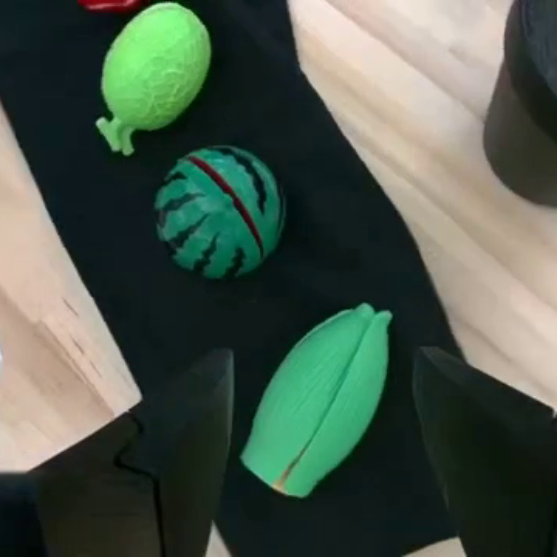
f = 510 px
true width of the green pod: 49 millimetres
the green pod span: 96 millimetres
sensor-to-green pod distance: 221 millimetres
